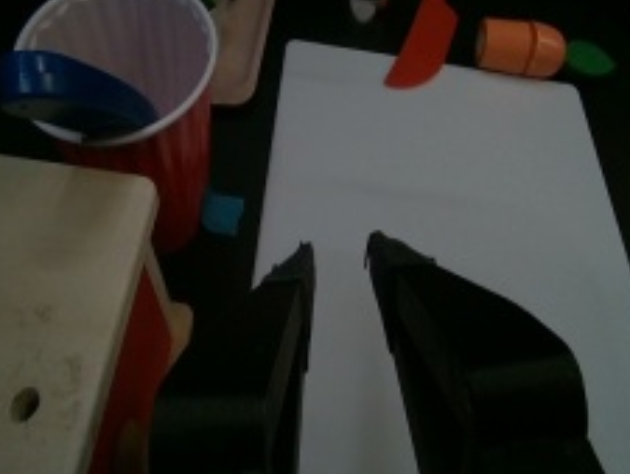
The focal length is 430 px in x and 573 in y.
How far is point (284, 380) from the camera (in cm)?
8.6
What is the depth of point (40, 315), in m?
0.155
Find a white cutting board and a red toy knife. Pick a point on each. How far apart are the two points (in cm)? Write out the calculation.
White cutting board: pixel (499, 180), depth ≈ 33.1 cm
Red toy knife: pixel (427, 46), depth ≈ 39.1 cm
Offset in the image plane ≈ 10.2 cm
Depth offset = 39.1 - 33.1 = 6.0 cm
Total distance = √(offset in the image plane² + depth offset²) = √(10.2² + 6.0²) = 11.8 cm
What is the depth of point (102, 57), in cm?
25.4
